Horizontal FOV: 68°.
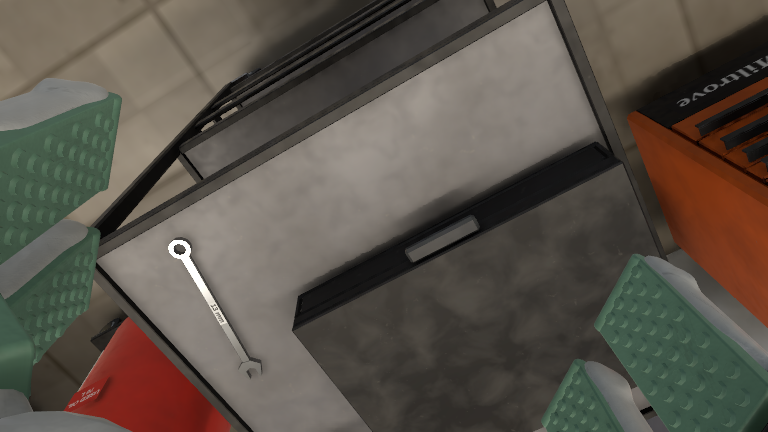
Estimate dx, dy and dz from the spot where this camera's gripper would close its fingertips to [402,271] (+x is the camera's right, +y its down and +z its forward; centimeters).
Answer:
(2.5, 4.3, 46.2)

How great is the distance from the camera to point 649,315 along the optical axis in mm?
117

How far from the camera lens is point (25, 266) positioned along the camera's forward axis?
3.98 inches

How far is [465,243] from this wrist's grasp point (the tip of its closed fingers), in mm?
455

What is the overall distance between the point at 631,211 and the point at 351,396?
14.39 inches

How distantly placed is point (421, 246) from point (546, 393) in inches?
9.76

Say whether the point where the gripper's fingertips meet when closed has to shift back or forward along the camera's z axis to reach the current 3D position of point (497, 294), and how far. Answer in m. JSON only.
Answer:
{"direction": "forward", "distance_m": 0.474}

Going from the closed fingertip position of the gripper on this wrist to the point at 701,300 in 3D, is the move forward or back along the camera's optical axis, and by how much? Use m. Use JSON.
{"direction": "back", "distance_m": 0.018}

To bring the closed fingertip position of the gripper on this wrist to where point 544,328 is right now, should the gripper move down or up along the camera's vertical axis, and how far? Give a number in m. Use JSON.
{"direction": "down", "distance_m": 0.110}

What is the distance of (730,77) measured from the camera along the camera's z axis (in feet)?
4.591

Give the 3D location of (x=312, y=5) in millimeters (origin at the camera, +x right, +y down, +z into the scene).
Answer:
(-184, -543, 1463)

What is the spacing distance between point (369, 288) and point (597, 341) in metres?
0.265

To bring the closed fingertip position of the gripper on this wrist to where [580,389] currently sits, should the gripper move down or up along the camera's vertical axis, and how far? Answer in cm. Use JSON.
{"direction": "down", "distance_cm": 2.6}

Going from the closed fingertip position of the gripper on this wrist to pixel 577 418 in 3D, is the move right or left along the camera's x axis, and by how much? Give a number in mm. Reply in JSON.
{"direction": "right", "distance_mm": 50}

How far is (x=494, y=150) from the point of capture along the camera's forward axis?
605mm

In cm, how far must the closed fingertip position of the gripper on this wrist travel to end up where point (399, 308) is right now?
48.4

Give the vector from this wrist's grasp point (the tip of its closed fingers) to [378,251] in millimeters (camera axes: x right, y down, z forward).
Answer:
(-1, 27, 523)

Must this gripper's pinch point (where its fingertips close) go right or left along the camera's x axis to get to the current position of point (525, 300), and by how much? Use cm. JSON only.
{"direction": "right", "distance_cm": 15.7}

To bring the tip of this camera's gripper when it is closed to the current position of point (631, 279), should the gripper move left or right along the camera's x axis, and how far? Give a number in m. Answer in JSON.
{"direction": "right", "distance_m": 0.060}

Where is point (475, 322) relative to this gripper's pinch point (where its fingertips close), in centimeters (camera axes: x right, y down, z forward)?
(10.5, 10.2, 48.8)
